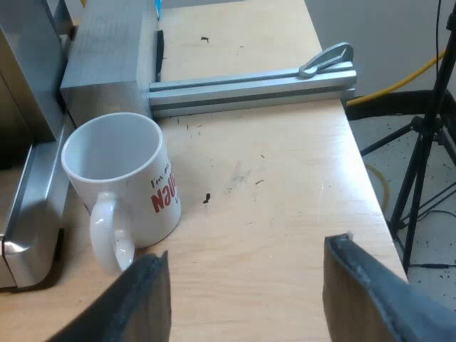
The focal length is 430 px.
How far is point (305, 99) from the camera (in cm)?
51.5
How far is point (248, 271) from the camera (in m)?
0.373
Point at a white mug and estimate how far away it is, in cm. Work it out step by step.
Position in the image: (116, 164)
Endpoints: (100, 116), (147, 245)
Size in pixels = √((147 - 100)² + (245 - 116)²) = 137 px
Real size ≈ 12.1 cm
Depth = focal length × real size / size in pixels = 430 × 12.1 / 137 = 38.0 cm
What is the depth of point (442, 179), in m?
1.388
